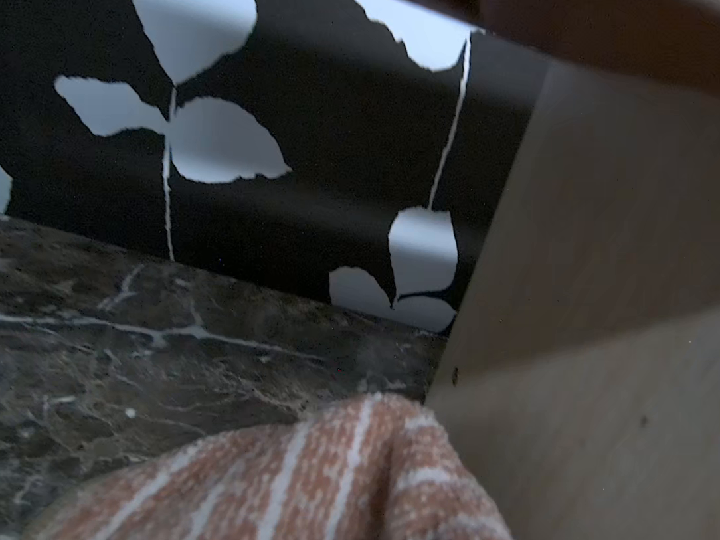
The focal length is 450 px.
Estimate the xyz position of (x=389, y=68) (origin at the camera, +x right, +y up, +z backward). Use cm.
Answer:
(2.6, 14.9, -36.3)

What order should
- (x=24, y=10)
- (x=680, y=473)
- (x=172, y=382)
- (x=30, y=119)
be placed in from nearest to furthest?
(x=680, y=473) < (x=172, y=382) < (x=24, y=10) < (x=30, y=119)

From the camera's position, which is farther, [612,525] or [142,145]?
[142,145]

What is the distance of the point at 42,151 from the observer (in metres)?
0.422

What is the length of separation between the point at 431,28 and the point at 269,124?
0.492 ft

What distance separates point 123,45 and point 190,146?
0.078 meters

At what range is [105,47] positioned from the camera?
0.378 metres

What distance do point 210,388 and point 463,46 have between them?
0.300 m

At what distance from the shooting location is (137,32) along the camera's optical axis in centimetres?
37.0

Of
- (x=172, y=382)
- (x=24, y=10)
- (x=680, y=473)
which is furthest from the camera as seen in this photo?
(x=24, y=10)

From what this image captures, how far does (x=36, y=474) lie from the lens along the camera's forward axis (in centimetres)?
24.2

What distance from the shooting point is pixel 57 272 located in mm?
380

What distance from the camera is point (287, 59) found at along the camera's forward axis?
1.207 ft

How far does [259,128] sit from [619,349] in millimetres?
352

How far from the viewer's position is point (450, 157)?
1.276ft

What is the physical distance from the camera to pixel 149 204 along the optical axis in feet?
1.408

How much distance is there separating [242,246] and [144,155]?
10.5 cm

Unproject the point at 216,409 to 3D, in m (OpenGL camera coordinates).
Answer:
(-0.090, -0.084, -0.299)

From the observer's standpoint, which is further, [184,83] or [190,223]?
[190,223]

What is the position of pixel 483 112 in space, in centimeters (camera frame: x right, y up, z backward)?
(10.5, 12.2, -36.9)

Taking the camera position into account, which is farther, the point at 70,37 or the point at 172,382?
the point at 70,37

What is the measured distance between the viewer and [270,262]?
0.445 meters

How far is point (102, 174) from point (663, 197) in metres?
0.441
